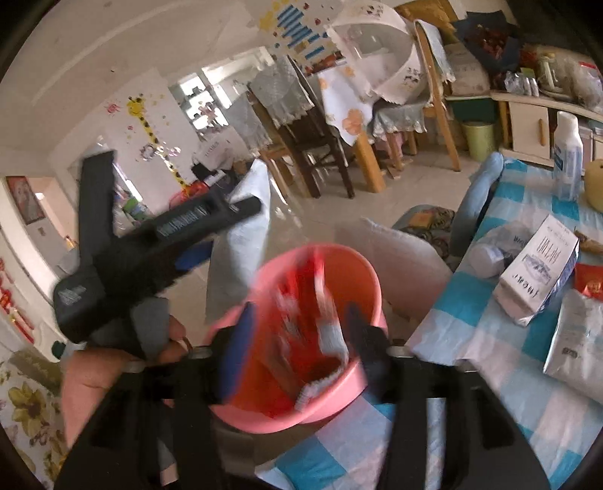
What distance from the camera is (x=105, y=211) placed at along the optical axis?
0.317 feet

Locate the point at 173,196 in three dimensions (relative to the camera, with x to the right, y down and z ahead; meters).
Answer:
(-1.749, -0.717, 2.738)

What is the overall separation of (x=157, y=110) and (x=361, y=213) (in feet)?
9.947

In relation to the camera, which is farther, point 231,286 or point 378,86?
point 378,86

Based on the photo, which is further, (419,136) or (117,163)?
(117,163)

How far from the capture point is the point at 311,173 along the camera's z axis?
5.108ft

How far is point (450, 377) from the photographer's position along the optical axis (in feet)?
0.210

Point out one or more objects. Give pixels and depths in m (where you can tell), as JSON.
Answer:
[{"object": "white carton", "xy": [539, 267]}, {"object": "silver pouch", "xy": [576, 335]}, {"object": "checked tablecloth", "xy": [470, 339], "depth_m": 0.161}, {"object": "red wrapper", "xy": [290, 313]}, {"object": "white bottle", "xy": [567, 154]}, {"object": "pink bin", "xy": [361, 271], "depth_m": 0.230}]

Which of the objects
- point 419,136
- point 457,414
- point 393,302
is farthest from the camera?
point 419,136

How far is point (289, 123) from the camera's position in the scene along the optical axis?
117.5 centimetres

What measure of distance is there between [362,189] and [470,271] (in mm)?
1322

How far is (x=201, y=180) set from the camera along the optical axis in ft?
9.177

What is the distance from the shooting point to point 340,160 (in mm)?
1285

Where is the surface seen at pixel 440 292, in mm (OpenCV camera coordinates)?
(156, 49, 229)

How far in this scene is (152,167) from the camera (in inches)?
98.09

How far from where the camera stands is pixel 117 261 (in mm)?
90

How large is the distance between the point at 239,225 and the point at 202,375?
11.4 cm

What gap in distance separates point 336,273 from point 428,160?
147.7cm
